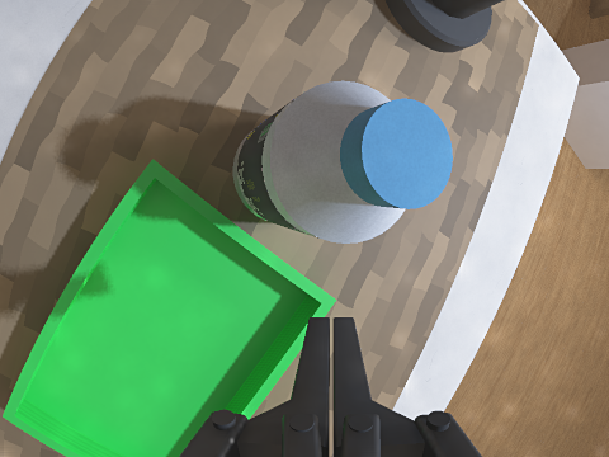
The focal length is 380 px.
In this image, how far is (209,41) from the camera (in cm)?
18.5

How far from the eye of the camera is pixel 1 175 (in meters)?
0.154

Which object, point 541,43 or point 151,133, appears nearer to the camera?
point 151,133

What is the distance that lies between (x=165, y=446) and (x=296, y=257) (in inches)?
5.65

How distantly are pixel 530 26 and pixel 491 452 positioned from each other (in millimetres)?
1684

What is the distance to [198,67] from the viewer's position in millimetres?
185

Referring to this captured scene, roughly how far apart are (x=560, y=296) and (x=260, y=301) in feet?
5.273

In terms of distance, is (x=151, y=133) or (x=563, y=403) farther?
(x=563, y=403)

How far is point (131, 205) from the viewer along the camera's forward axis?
160 mm

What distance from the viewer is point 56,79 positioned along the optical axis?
15.9 cm

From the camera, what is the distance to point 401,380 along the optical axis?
9.82 inches

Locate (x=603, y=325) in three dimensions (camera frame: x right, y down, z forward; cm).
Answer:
(161.7, 53.8, 154.6)

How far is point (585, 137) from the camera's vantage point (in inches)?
45.61

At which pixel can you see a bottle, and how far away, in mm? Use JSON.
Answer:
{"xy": [343, 163], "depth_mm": 102}

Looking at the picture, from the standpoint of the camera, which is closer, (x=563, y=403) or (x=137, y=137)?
(x=137, y=137)

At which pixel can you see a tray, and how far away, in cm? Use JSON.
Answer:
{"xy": [161, 329], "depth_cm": 18.9}

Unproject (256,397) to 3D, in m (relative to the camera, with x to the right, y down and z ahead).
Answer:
(-0.027, 0.091, 0.189)

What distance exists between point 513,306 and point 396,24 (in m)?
1.297

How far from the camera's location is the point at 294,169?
0.377 feet
